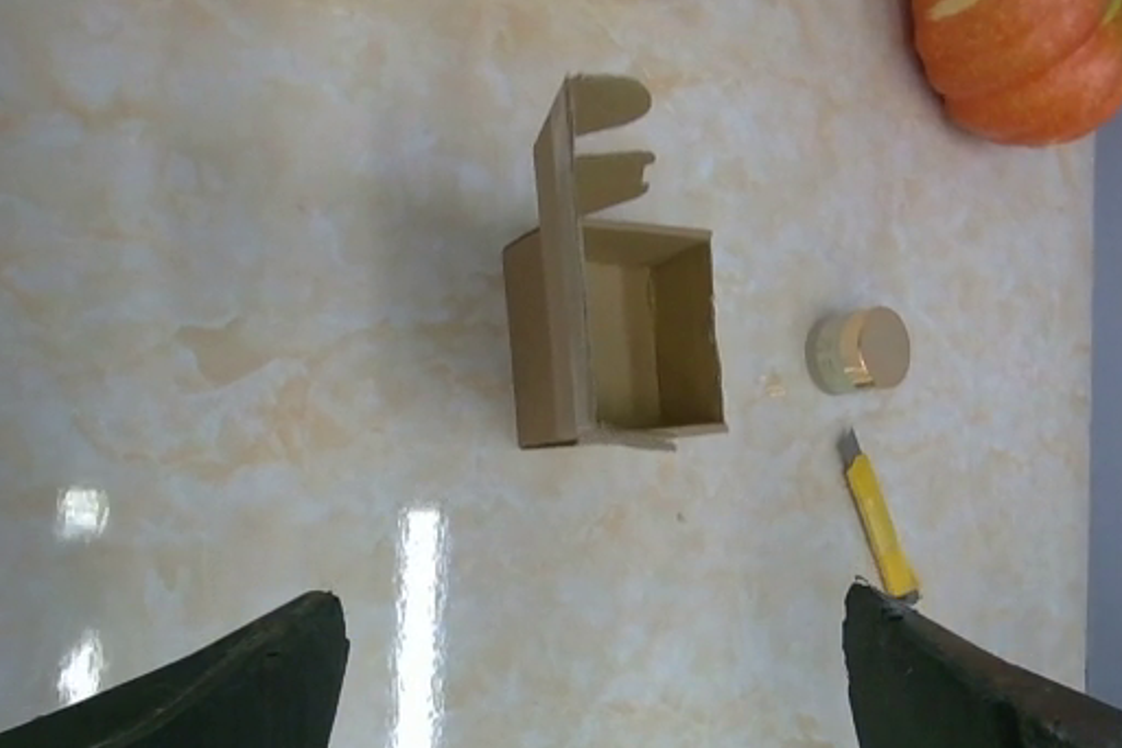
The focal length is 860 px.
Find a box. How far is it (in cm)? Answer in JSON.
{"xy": [613, 346], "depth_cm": 50.8}
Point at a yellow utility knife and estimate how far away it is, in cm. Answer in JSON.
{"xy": [886, 547], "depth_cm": 63.0}
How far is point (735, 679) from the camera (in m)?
0.560
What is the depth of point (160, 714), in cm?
9.0
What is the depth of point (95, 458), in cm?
36.1
